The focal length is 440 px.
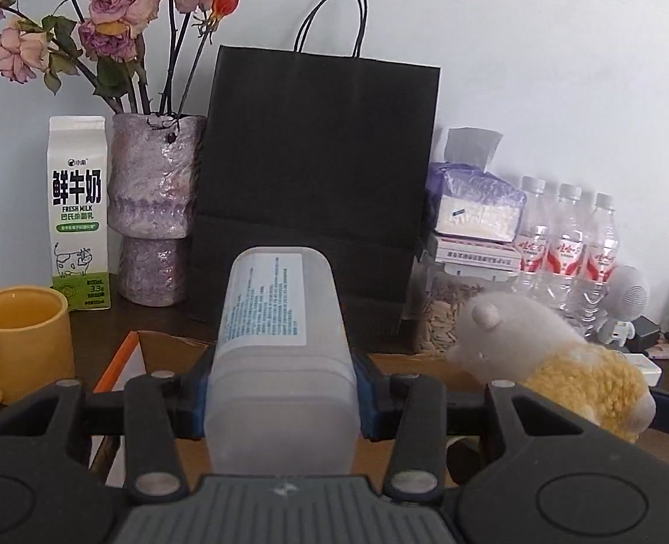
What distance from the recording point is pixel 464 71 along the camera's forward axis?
20.52 inches

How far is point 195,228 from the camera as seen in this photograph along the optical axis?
48.7cm

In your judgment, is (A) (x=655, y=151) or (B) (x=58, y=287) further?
(A) (x=655, y=151)

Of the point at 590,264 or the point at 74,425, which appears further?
the point at 590,264

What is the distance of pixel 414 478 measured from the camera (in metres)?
0.064

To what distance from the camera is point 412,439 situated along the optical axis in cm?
7.6

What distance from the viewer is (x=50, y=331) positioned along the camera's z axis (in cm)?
29.2

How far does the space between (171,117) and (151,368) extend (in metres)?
0.279

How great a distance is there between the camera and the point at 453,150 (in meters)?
0.519

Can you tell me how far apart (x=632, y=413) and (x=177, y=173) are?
0.477 metres

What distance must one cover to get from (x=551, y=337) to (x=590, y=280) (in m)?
0.445

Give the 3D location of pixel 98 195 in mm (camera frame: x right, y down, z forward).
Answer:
(-265, -85, 439)

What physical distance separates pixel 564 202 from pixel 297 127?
1.236ft

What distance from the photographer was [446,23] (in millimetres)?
503

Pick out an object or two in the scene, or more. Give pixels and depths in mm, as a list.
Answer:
- yellow mug (14, 343): 266 mm
- translucent white plastic bottle (281, 349): 110 mm
- milk carton (78, 220): 434 mm
- black paper bag (313, 185): 469 mm
- cardboard box (149, 355): 322 mm

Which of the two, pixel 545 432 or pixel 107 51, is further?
pixel 107 51

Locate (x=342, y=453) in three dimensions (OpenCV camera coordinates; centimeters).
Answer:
(0.3, 4.6, 10.4)

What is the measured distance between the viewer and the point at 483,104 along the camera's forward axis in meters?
0.533
